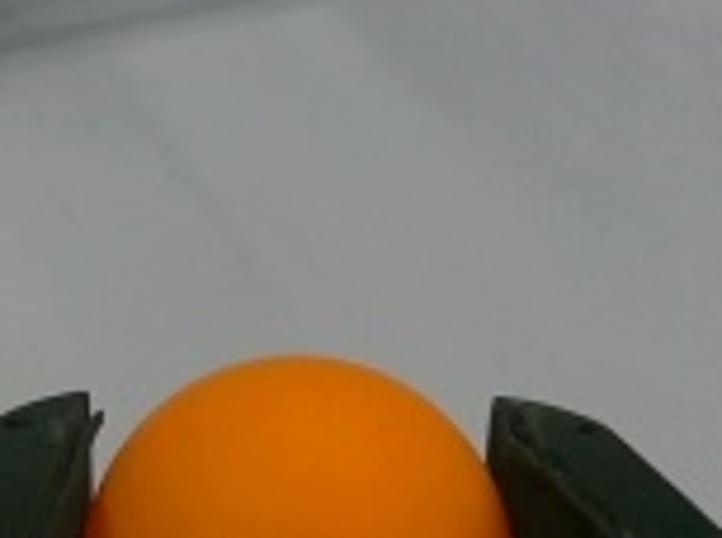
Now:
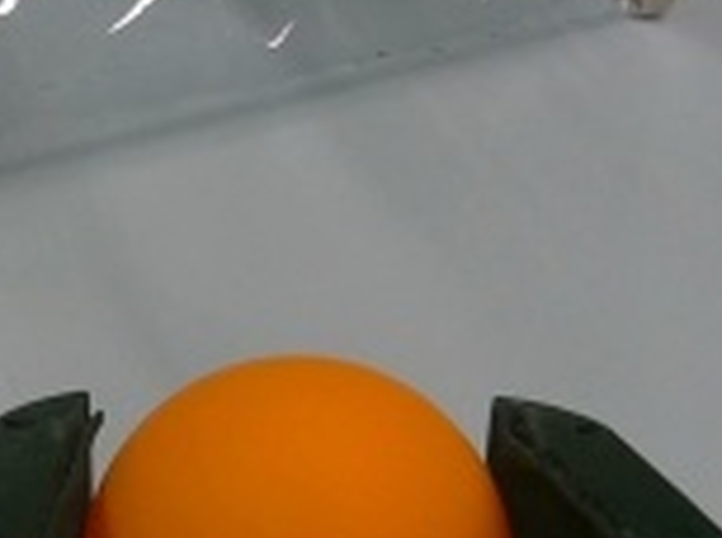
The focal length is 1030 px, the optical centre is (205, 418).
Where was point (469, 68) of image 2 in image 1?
out of view
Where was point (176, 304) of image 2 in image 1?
[213, 146]
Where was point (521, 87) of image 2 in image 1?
out of view
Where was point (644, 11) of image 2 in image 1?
out of view
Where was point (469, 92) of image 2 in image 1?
out of view
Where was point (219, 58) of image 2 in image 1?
out of view
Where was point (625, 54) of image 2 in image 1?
out of view
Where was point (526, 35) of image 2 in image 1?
out of view
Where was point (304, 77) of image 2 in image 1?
out of view
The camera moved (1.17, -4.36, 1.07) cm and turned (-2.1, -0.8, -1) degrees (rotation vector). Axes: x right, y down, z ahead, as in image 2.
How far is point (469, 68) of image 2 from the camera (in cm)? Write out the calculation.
Same point in image 1: out of view, so can't triangulate
Estimated depth ≈ 26.0 cm
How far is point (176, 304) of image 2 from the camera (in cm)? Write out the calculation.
Same point in image 1: (213, 146)
Lens distortion: small
With the camera's turn undone = (213, 146) rotated by (2.1, 0.8, 1) degrees = (233, 105)
Shift in y = 105 − 304 = -199 px
Pixels from centre = 105 − 418 = -313 px
Depth = (focal length × move down − pixels from centre × move ahead) / shift = (1030 × (-4.36) − (-313) × 1.07) / (-199) = (-4490.8 − (-334.91)) / (-199) = -4155.89 / (-199) = 20.9 cm
